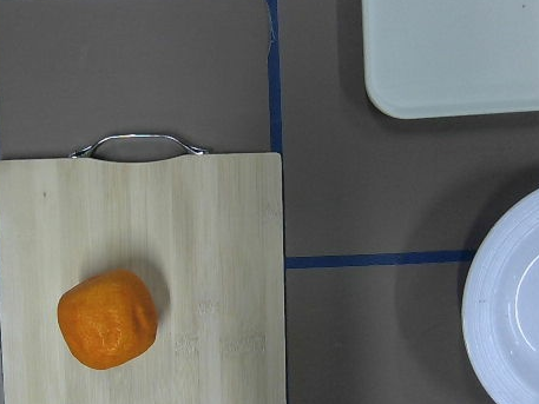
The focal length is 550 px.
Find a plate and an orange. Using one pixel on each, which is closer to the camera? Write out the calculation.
Plate: at (516, 299), depth ≈ 45.0 cm
Orange: at (106, 313), depth ≈ 39.7 cm
Compare the depths: 39.7 < 45.0
Closer to the camera: orange
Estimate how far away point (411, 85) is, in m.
0.446
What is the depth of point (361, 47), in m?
0.447
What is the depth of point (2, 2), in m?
0.450
